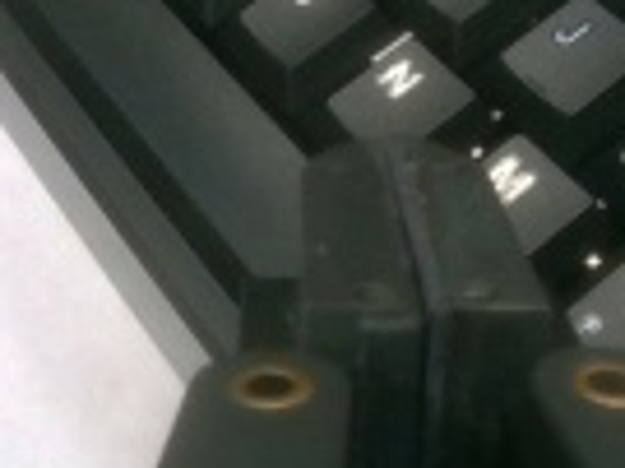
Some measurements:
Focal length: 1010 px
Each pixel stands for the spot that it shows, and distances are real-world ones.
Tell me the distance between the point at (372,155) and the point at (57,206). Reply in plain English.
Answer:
6.5 cm
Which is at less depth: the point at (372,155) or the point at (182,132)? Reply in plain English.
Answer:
The point at (372,155) is in front.
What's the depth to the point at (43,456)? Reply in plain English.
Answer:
That's 12.8 cm.
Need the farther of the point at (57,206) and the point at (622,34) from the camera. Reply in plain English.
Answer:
The point at (57,206) is farther.
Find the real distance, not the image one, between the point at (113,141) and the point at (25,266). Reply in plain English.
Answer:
I'd say 2.4 cm.
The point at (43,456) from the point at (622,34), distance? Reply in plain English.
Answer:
Close to 8.7 cm.
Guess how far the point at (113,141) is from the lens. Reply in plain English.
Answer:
It's about 13.0 cm away.
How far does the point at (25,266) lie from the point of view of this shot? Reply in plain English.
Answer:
It's roughly 14.1 cm from the lens.
